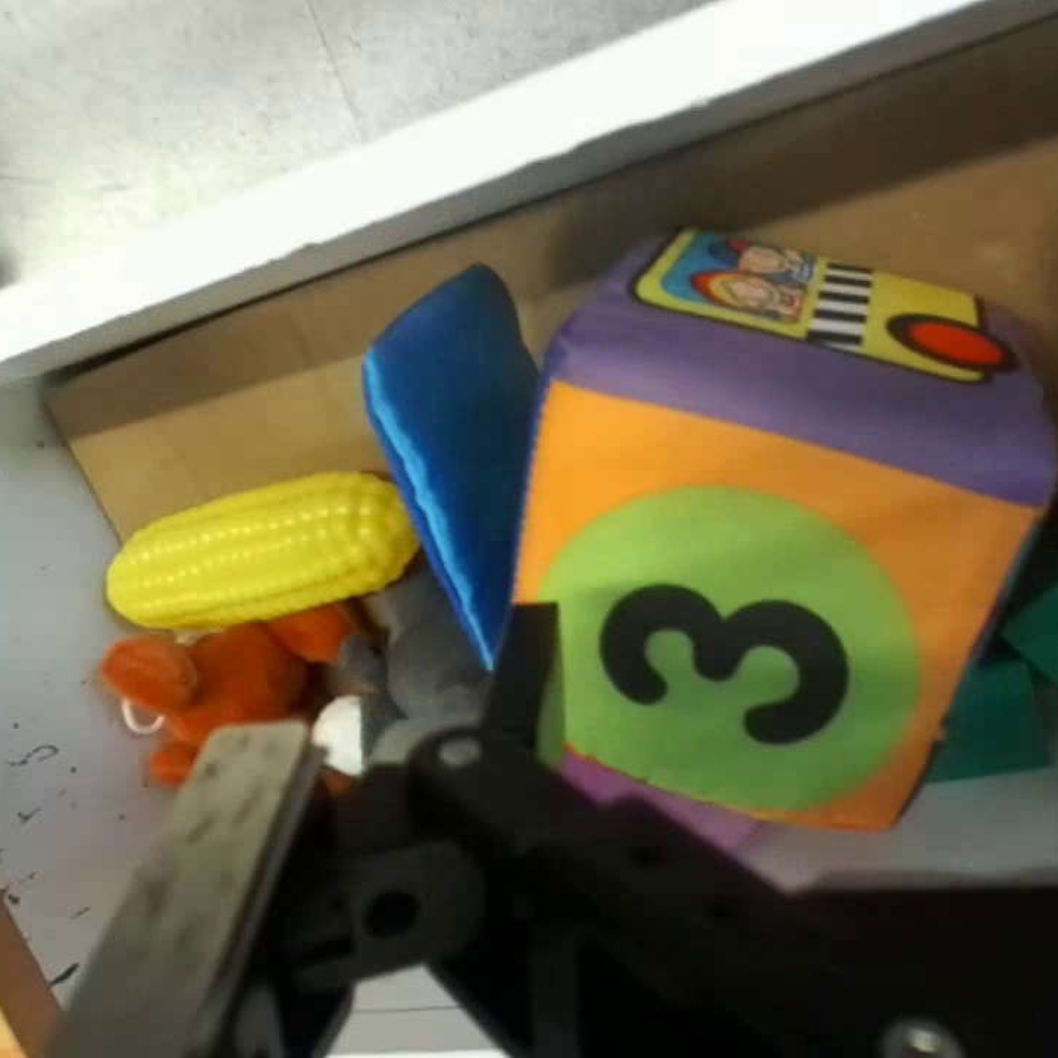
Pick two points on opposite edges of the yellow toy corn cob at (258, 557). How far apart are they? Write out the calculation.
Actual span ≈ 3.2 cm
Edges: (241, 492), (275, 619)
Span in the image = √((275 − 241)² + (619 − 492)²) = 131 px
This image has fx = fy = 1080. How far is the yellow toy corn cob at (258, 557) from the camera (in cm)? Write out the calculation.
Depth = focal length × actual span ÷ span in the image = 1080 × 3.2 ÷ 131 = 26.4 cm
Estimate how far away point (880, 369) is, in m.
0.174
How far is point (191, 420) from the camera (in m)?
0.285
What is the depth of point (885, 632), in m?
0.170
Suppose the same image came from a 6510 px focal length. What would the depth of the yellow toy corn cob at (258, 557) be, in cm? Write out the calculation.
Depth = focal length × actual span ÷ span in the image = 6510 × 3.2 ÷ 131 = 159.0 cm
